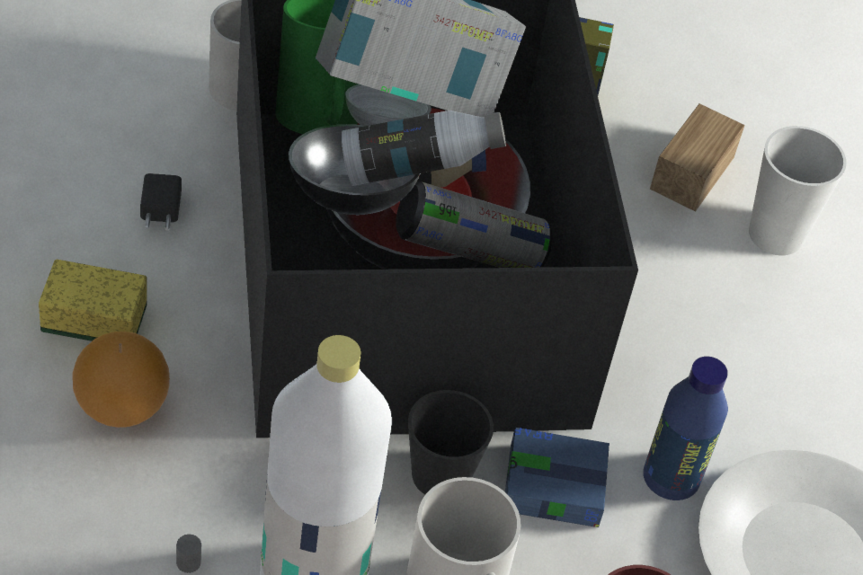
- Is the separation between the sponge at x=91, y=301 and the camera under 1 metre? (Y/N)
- N
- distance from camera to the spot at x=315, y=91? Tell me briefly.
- Depth: 1.74 metres.
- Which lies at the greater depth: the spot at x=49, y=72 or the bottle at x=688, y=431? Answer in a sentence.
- The spot at x=49, y=72 is the more distant one.
